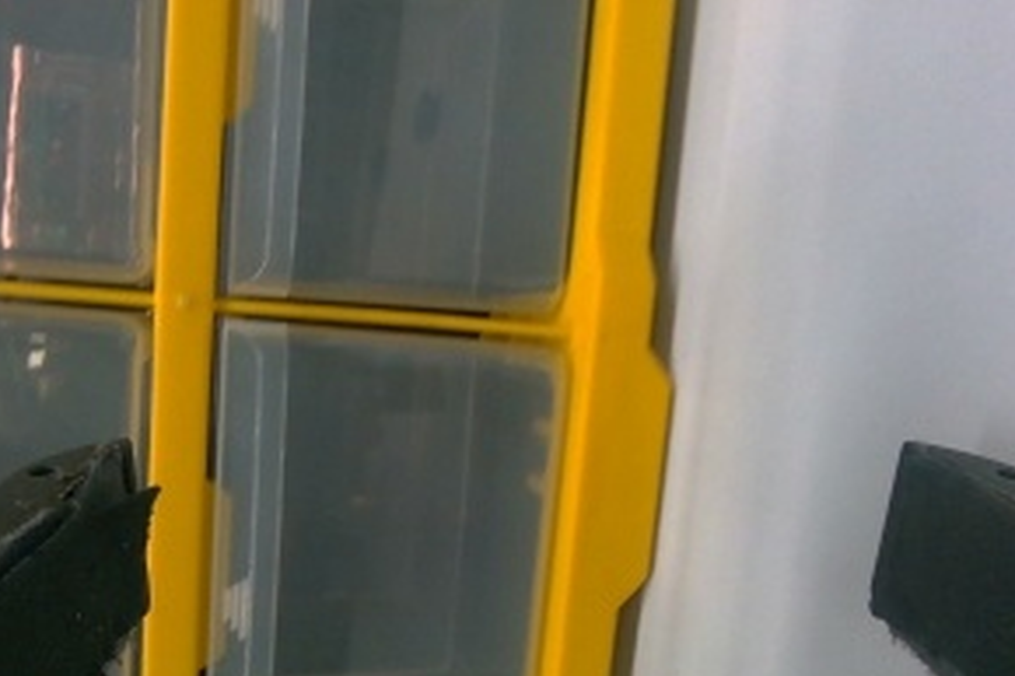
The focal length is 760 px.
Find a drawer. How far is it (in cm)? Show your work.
Location: (386, 432)
Opposite edges: (216, 575), (538, 590)
Span in the image = √((538 - 216)² + (590 - 575)²) = 322 px
Actual span ≈ 8.2 cm
Distance = focal length · actual span / span in the image = 760 · 8.2 / 322 = 19.4 cm
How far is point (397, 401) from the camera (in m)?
0.18
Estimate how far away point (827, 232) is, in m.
0.14
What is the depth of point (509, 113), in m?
0.18
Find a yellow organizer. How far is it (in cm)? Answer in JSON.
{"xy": [579, 323], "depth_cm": 18.7}
